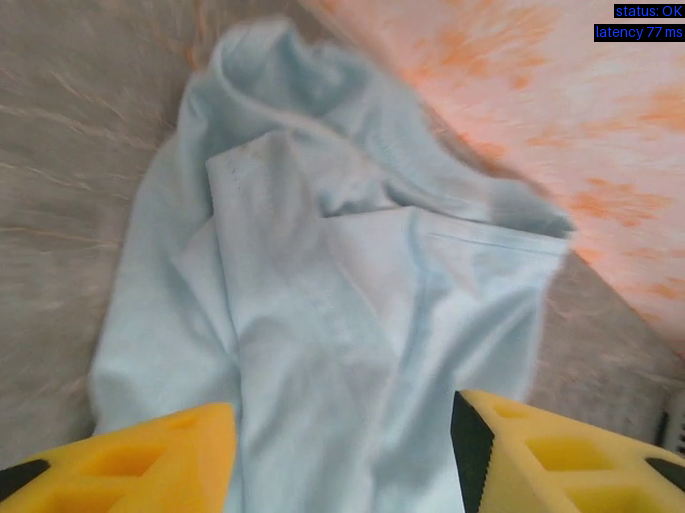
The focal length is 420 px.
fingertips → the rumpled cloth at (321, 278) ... 7.5 cm
